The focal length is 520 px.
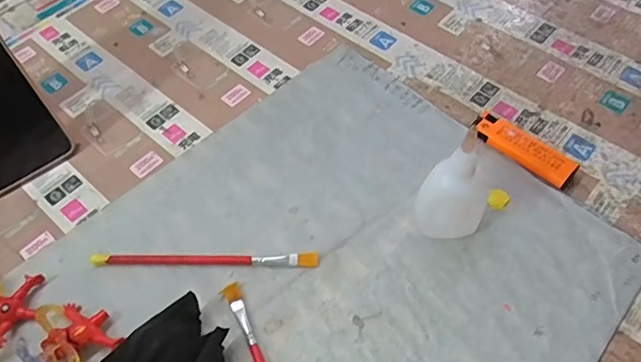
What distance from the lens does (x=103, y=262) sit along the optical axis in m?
0.355

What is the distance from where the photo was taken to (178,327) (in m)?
0.306

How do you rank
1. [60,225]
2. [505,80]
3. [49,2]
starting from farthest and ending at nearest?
[49,2], [505,80], [60,225]

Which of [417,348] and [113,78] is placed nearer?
[417,348]

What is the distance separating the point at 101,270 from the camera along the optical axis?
0.354m

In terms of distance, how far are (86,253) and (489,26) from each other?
0.390 metres

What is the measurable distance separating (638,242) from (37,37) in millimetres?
537

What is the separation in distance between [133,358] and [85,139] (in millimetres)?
203

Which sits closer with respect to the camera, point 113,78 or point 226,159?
point 226,159

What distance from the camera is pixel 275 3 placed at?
19.91 inches

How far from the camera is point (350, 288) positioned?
0.341 m

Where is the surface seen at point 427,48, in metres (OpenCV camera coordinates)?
(0.096, -0.118, 0.462)

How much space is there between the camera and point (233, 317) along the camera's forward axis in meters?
0.330

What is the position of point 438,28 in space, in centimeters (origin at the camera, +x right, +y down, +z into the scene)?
(10.9, -14.1, 47.8)

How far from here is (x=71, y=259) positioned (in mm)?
360

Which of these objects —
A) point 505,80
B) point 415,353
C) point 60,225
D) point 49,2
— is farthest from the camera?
point 49,2

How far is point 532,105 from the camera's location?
42.2cm

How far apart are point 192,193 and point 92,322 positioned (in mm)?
112

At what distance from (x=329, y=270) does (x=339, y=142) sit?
0.363 feet

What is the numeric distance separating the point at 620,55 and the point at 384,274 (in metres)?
0.291

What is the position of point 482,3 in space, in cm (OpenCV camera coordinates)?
(15.5, -16.9, 49.2)

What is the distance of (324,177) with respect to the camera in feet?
1.288

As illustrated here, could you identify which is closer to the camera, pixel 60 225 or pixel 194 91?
pixel 60 225
